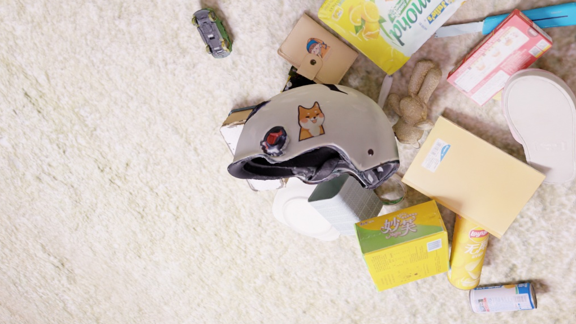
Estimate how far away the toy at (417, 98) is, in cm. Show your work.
Edge pixels: (426, 59), (411, 145)
Actual span ≈ 14.9 cm
Span in the image = √((426 − 411)² + (145 − 59)²) = 87 px
Focal length ≈ 520 px
Depth = focal length × actual span ÷ span in the image = 520 × 14.9 ÷ 87 = 89.1 cm
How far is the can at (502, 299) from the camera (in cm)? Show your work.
Edge pixels: (469, 300), (535, 295)
Actual span ≈ 14.2 cm
Span in the image = √((535 − 469)² + (300 − 295)²) = 66 px
Depth = focal length × actual span ÷ span in the image = 520 × 14.2 ÷ 66 = 111.9 cm
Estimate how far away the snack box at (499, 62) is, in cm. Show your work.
Edge pixels: (463, 93), (536, 24)
Actual span ≈ 15.5 cm
Span in the image = √((536 − 463)² + (93 − 24)²) = 100 px
Depth = focal length × actual span ÷ span in the image = 520 × 15.5 ÷ 100 = 80.6 cm
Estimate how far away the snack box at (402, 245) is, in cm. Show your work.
Edge pixels: (363, 259), (447, 233)
Actual span ≈ 16.7 cm
Span in the image = √((447 − 363)² + (259 − 233)²) = 88 px
Depth = focal length × actual span ÷ span in the image = 520 × 16.7 ÷ 88 = 98.7 cm
